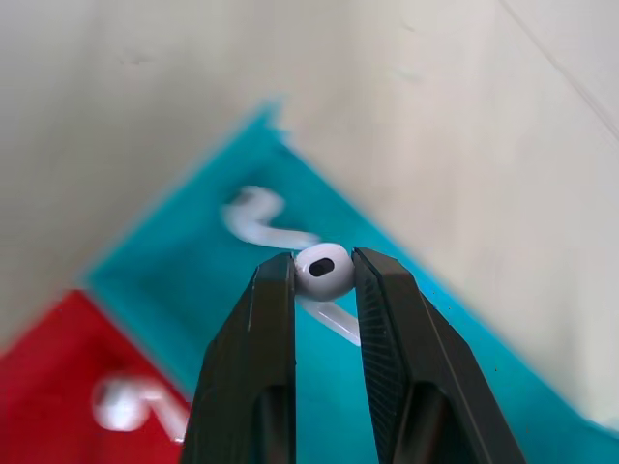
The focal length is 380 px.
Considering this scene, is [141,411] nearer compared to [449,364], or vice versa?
[449,364]

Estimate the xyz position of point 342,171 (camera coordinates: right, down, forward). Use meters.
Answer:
(0.017, -0.027, 0.175)

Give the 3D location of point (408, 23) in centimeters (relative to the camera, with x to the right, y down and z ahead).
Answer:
(5.2, -10.6, 19.4)

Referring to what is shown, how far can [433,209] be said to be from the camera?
18.1 centimetres

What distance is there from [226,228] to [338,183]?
0.179 ft

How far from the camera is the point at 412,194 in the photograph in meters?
0.180

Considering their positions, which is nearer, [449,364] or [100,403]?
[449,364]

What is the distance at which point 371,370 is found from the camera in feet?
0.251

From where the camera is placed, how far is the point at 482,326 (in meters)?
0.175

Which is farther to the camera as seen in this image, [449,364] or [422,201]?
[422,201]

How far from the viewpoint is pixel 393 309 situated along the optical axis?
6.9cm

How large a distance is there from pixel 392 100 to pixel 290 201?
0.073m

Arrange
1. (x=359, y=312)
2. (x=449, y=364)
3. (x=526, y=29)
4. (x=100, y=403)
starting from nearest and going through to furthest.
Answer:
(x=449, y=364) < (x=359, y=312) < (x=100, y=403) < (x=526, y=29)

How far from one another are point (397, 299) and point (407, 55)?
0.526 ft

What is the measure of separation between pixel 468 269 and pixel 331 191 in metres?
0.074

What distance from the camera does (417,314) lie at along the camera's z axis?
2.70 inches

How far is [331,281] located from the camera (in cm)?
9.7

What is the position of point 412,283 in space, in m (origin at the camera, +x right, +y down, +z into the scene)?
(0.021, 0.010, 0.075)

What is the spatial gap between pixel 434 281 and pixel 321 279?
95 mm

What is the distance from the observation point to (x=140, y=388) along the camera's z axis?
0.471 feet

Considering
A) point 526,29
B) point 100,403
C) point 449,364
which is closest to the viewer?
point 449,364

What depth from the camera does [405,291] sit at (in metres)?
0.073

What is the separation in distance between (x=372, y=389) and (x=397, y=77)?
15.9 cm
